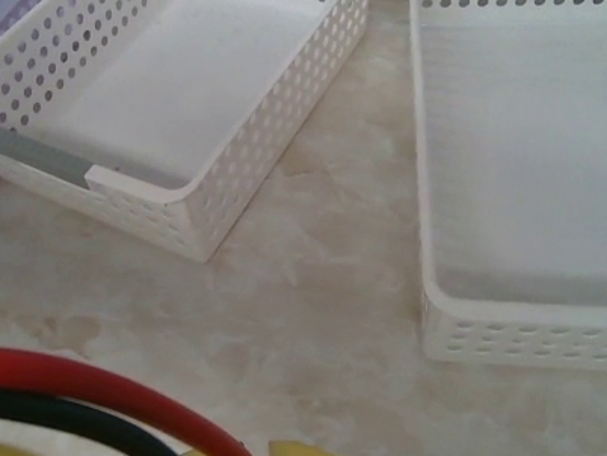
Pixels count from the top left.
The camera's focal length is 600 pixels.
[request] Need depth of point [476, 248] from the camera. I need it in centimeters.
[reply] 38.4 cm
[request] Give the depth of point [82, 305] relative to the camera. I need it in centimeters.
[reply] 37.3 cm
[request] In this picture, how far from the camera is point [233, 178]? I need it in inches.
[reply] 14.6 in
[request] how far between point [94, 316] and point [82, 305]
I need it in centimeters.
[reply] 1.3 cm
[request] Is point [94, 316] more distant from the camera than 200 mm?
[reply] Yep
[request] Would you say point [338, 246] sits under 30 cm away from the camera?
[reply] Nope
